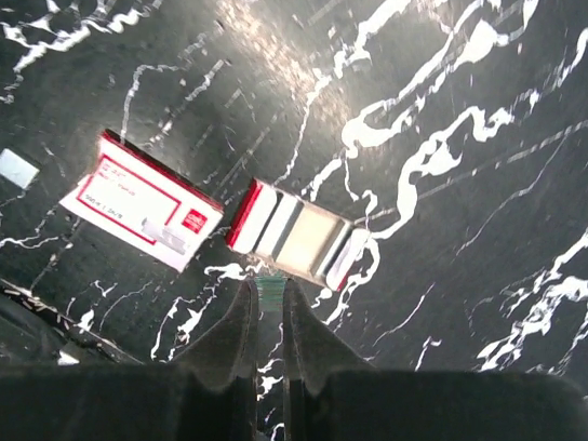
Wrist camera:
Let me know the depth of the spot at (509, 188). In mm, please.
251mm

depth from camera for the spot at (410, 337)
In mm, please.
271mm

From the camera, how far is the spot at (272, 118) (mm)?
214mm

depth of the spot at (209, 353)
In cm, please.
8.3cm

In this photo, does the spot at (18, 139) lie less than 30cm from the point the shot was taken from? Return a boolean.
True

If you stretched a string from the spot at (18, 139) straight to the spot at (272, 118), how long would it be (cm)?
12.1cm

